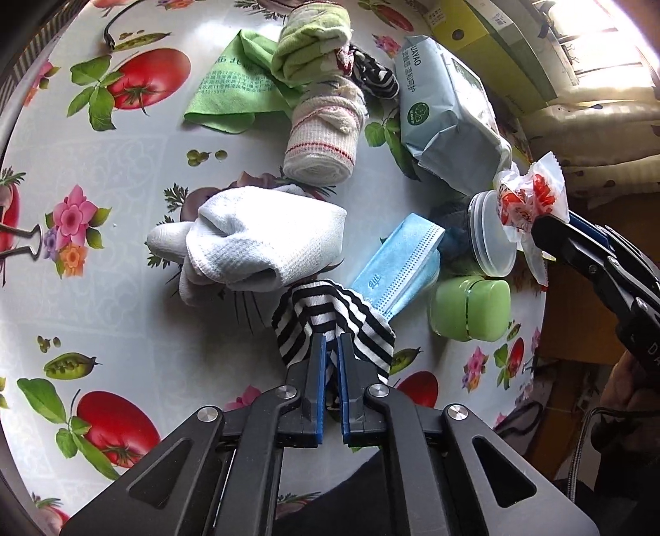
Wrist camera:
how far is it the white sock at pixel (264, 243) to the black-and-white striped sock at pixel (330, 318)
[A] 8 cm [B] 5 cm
[B]
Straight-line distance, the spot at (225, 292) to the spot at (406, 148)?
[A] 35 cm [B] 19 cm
[B]
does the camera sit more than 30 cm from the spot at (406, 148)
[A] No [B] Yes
[A]
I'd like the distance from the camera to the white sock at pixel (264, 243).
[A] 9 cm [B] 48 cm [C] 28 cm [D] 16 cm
[A]
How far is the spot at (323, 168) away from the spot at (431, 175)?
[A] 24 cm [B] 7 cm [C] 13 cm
[C]
